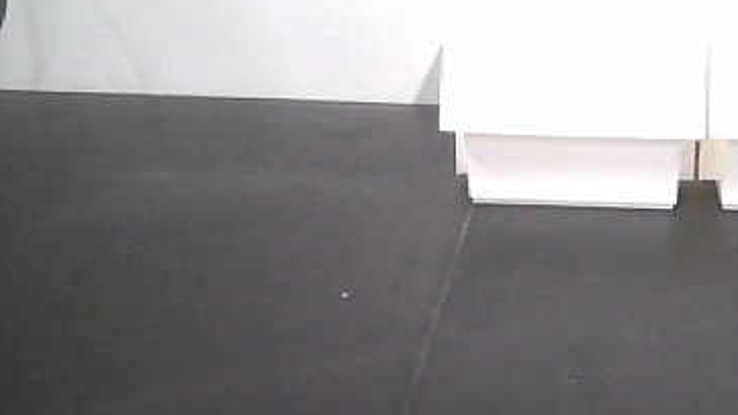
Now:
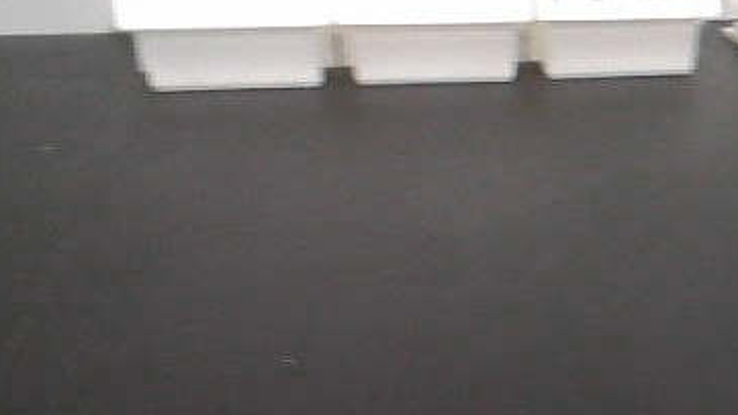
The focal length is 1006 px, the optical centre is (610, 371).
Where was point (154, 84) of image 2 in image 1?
[474, 193]
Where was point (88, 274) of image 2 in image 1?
out of view
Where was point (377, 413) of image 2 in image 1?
out of view
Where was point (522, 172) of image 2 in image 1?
out of view
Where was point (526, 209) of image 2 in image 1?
out of view
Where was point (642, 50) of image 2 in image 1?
out of view
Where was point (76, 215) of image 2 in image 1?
out of view
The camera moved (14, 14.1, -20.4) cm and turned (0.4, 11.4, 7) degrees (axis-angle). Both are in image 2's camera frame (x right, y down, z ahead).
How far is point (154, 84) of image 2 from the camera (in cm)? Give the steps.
Match in image 1: (474, 193)
Lens distortion: small
Without the rotation = (474, 193) rotated by (-0.4, -11.4, -7) degrees = (241, 223)
Disparity in y = 223 − 84 = 139 px
Pixels from centre = 223 − 371 = -148 px
Depth = (focal length × move down − pixels from centre × move ahead) ÷ disparity = (1006 × 14.1 − (-148) × (-20.4)) ÷ 139 = (14184.6 − 3019.2) ÷ 139 = 11165.4 ÷ 139 = 80.3 cm
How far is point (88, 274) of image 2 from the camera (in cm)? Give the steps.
Match in image 1: out of view, so can't triangulate
Estimated depth ≈ 51.8 cm
